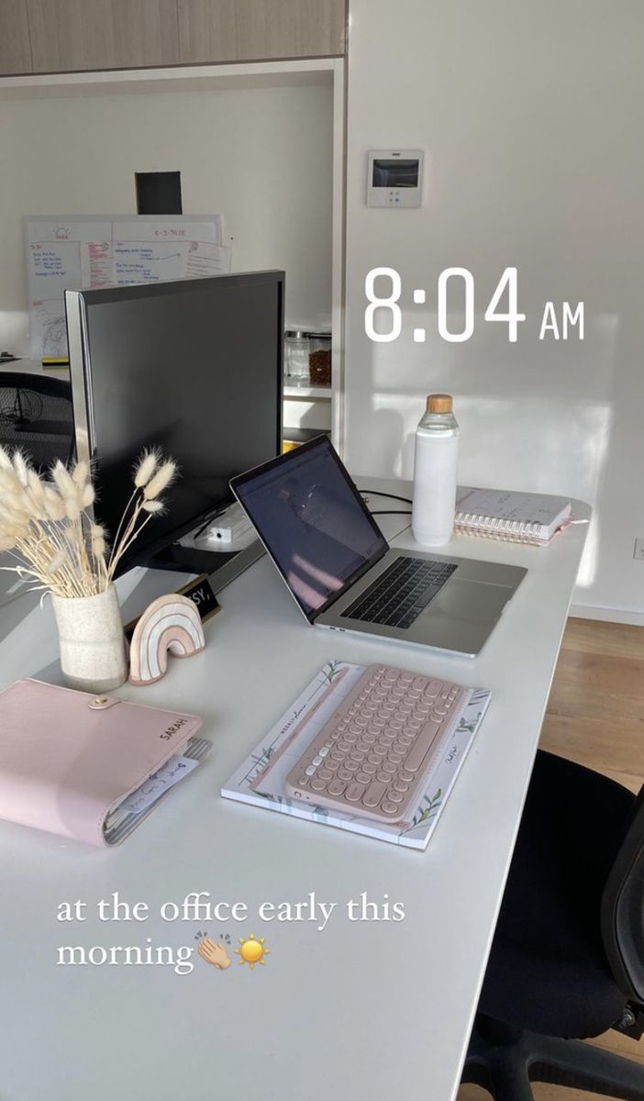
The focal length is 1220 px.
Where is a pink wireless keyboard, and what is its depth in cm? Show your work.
Location: (380, 744)
Endpoints: (316, 804), (448, 681)
Size in the image = sqrt((448 - 316)**2 + (804 - 681)**2) = 180 px
Actual size ~ 18.2 cm
Depth = focal length * actual size / size in the image = 1220 * 18.2 / 180 = 123.4 cm
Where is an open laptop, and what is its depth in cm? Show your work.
Location: (364, 560)
Endpoints: (235, 478), (488, 634)
Size in the image = sqrt((488 - 235)**2 + (634 - 478)**2) = 297 px
Actual size ~ 38.1 cm
Depth = focal length * actual size / size in the image = 1220 * 38.1 / 297 = 156.5 cm
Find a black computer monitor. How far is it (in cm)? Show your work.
Location: (177, 390)
Endpoints: (128, 566), (208, 277)
Size in the image = sqrt((208 - 128)**2 + (566 - 277)**2) = 300 px
Actual size ~ 38.1 cm
Depth = focal length * actual size / size in the image = 1220 * 38.1 / 300 = 154.9 cm
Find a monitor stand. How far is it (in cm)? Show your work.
Location: (207, 561)
Endpoints: (143, 562), (260, 557)
Size in the image = sqrt((260 - 143)**2 + (562 - 557)**2) = 117 px
Actual size ~ 16.1 cm
Depth = focal length * actual size / size in the image = 1220 * 16.1 / 117 = 167.9 cm
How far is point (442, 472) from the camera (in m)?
1.74
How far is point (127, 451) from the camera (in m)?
1.45
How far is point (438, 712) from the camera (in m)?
1.29
